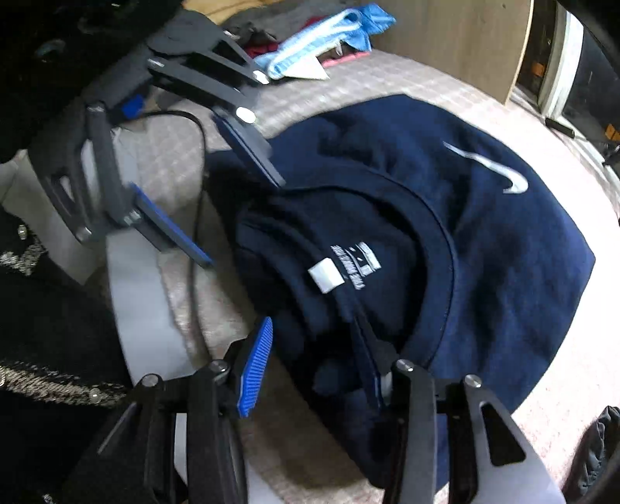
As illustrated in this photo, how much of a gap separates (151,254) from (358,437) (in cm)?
22.1

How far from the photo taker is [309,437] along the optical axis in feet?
0.363

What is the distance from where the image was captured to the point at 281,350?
0.129m

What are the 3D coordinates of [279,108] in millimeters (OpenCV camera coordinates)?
(-39, -201, 271)

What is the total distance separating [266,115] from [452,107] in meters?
0.252

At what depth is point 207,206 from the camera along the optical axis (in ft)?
0.661

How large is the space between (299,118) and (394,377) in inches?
10.87

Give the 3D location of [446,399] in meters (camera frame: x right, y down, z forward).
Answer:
(0.047, 0.048, 0.061)

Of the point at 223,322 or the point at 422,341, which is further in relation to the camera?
the point at 223,322

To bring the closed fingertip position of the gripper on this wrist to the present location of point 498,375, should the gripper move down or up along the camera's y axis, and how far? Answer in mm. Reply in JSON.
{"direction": "down", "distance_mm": 30}

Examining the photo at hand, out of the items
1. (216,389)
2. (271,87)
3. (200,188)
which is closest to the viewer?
(216,389)

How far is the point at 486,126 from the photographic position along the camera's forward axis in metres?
0.208

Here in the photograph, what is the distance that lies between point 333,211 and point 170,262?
0.144 meters

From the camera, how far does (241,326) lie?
147mm

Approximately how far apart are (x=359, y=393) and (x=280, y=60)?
15.16 inches

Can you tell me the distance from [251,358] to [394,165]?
0.158 m

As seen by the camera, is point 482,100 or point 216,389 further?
point 482,100

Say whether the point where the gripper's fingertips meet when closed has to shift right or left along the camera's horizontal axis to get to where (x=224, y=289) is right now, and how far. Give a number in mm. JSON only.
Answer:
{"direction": "left", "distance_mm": 61}

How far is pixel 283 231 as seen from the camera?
13.1cm

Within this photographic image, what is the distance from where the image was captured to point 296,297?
0.122 metres

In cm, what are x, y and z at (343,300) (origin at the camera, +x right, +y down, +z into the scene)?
(1.7, 2.1, 11.9)

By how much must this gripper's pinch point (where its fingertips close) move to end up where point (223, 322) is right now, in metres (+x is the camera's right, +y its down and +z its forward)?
(-0.059, 0.006, 0.021)

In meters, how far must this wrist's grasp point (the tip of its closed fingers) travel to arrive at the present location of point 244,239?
0.063

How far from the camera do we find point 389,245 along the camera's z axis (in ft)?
0.428

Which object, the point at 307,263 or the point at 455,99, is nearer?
the point at 307,263

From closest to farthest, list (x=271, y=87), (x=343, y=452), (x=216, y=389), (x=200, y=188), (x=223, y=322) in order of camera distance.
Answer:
(x=216, y=389) → (x=343, y=452) → (x=223, y=322) → (x=200, y=188) → (x=271, y=87)

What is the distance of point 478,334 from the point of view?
0.352 ft
